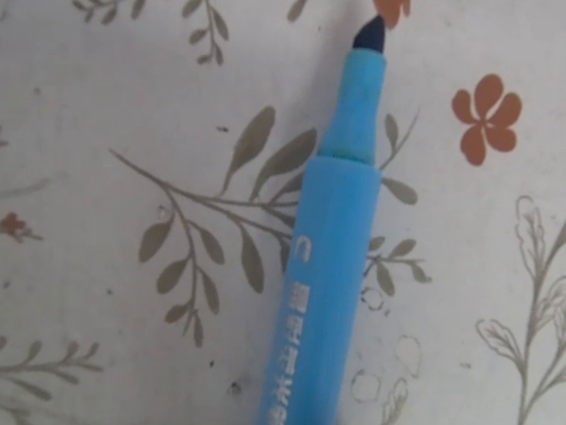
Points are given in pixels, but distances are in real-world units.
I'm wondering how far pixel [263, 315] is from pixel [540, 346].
6.5 centimeters.
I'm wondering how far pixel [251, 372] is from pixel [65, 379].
3.8 centimeters.
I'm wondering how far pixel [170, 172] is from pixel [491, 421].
8.9 centimeters.
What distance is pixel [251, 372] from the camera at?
9.7 centimeters.
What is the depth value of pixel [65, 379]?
9.4 centimeters.
